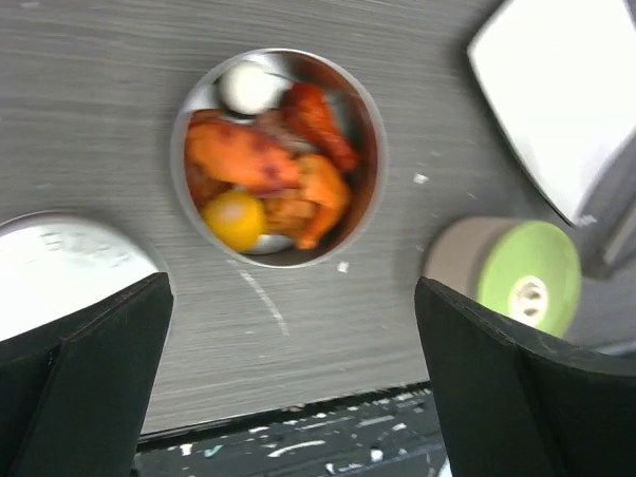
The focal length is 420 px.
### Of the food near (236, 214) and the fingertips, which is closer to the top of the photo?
The food near (236, 214) is nearer the top of the photo than the fingertips.

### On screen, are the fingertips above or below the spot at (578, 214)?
The fingertips appear below the spot at (578, 214) in the picture.

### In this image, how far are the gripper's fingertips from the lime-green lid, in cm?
Estimated at 26.9 cm.

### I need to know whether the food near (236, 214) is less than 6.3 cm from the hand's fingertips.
no

